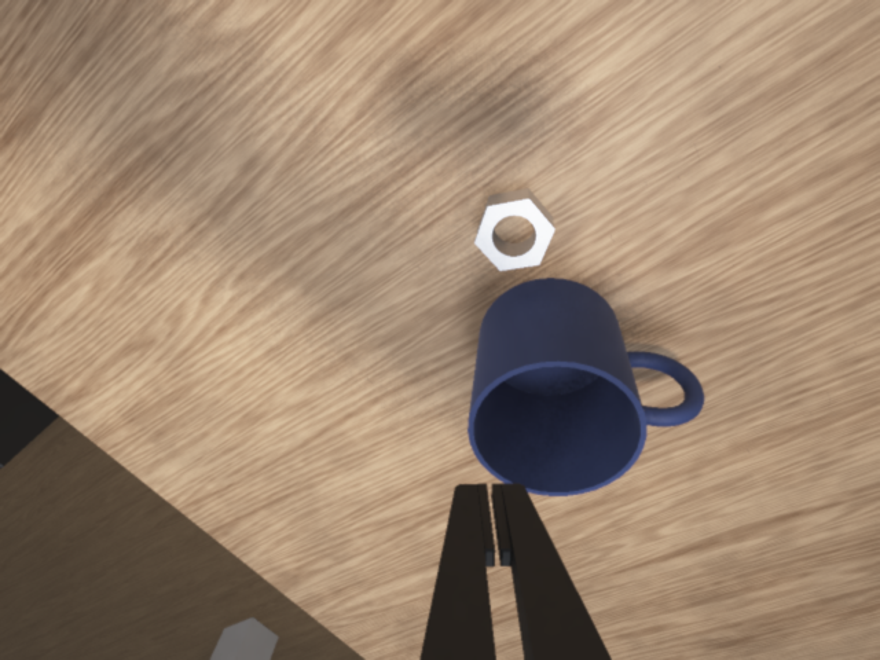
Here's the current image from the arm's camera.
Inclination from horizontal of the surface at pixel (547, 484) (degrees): 89°
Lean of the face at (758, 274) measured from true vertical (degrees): 90°
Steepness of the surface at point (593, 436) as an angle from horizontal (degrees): 90°
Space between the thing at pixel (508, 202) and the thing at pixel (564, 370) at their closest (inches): 0.7 inches
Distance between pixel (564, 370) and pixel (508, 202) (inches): 5.0 inches
